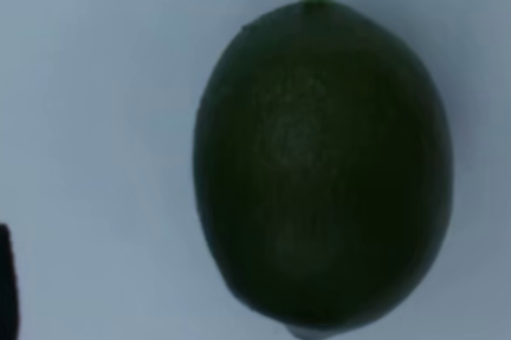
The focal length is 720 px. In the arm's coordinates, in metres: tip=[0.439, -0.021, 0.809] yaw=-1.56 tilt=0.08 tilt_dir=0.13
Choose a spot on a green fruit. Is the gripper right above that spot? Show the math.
Green fruit: at (324, 148)
Spot straight below the gripper: (275, 196)
Error right in the picture ≈ 0.009 m
Error up in the picture ≈ 0.010 m
Picture right, in the arm's axes = (cos(yaw), sin(yaw)) = (cos(-1.56), sin(-1.56)) = (0.011, -1.000)
Picture up, in the arm's axes = (-sin(yaw), cos(yaw)) = (1.000, 0.011)
Move = error right * picture right + error up * picture up = 0.009 * (0.011, -1.000) + 0.010 * (1.000, 0.011) = (0.010, -0.009) m
Goal = tip + move = (0.439, -0.021) + (0.010, -0.009) = (0.449, -0.030) m
Distance to move = sqrt(0.010^2 + (-0.009)^2) = 0.013 m
Lined up (within 0.02 m)? 0.013 < 0.02, so yes
